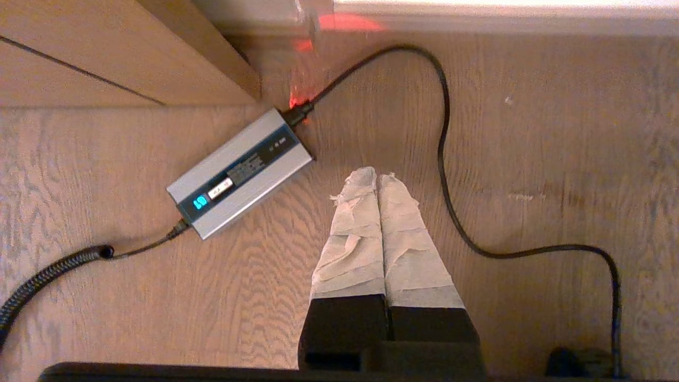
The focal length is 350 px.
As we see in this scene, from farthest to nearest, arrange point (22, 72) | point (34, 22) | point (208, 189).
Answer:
point (208, 189)
point (22, 72)
point (34, 22)

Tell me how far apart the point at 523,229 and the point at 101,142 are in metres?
0.719

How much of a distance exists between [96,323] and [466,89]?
2.430 feet

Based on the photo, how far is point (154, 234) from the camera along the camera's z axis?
1.914ft

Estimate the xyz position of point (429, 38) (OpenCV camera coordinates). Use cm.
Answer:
(15.0, -25.4, 55.5)

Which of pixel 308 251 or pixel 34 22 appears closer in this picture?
pixel 34 22

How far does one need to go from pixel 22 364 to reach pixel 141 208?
34.9cm

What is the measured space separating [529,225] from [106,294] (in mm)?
723

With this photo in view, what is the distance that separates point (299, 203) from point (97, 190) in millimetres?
345

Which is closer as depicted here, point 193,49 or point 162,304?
point 193,49

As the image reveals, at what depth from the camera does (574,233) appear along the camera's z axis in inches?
22.03

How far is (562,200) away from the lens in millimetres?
558

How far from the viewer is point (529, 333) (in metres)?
0.568

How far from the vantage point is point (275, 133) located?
0.517 meters

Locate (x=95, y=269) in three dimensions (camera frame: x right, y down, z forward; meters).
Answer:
(-0.417, 0.128, 0.592)

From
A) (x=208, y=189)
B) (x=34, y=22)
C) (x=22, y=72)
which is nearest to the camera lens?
(x=34, y=22)

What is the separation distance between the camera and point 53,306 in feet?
1.954

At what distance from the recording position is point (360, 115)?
56.4 cm

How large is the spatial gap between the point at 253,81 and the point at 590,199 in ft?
1.864

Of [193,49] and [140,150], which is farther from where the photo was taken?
[140,150]

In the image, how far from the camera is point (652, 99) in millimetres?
547

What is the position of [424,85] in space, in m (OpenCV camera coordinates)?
(0.141, -0.179, 0.558)

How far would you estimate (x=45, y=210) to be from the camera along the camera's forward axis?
59.0 cm
